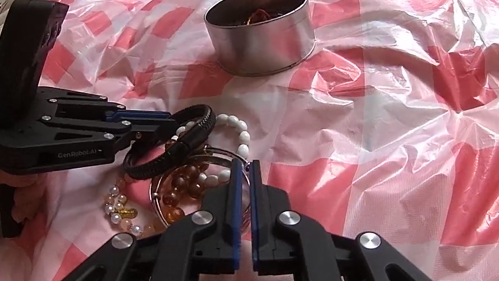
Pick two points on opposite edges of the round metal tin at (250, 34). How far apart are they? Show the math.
True size ≈ 8.8 cm
Opposite edges: (212, 44), (310, 19)
Apparent size = √((310 - 212)² + (44 - 19)²) = 101 px
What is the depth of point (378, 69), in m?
0.17
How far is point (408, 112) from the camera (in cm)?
14.0
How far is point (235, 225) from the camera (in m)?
0.08
